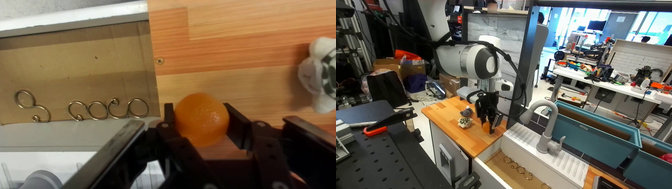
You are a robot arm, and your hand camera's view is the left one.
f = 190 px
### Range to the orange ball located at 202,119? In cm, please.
14.3 centimetres

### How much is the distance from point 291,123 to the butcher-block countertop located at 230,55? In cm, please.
8.1 centimetres

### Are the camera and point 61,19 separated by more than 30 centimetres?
nope

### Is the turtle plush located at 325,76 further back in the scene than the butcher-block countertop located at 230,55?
nope

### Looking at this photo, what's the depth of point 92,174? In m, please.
0.084 metres

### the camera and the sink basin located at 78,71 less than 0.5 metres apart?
yep

